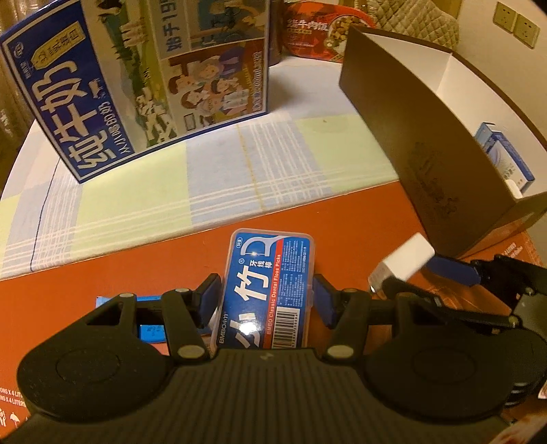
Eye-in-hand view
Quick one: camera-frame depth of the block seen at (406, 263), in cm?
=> About 17.2 centimetres
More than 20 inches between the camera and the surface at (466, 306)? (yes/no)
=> No
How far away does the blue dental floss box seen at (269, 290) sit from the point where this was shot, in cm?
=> About 13.7 centimetres
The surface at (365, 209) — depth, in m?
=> About 0.255 metres
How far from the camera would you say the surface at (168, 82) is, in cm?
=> About 23.1 centimetres
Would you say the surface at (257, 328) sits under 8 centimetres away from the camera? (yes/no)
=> No
